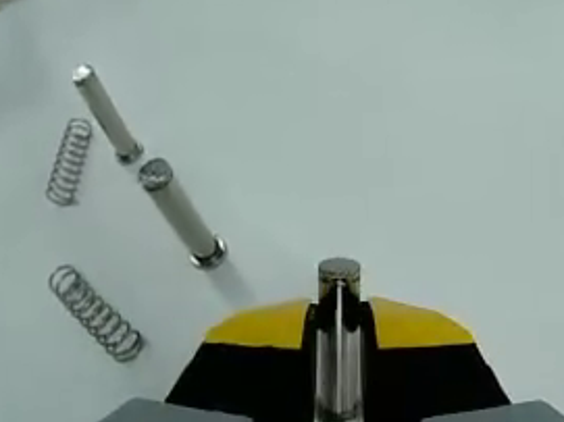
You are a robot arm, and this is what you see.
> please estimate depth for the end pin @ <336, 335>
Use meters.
About 0.122 m
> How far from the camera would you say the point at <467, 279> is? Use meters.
About 0.159 m
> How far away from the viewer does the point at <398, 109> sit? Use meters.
About 0.216 m
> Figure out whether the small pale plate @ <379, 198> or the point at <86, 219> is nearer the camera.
Not in the image
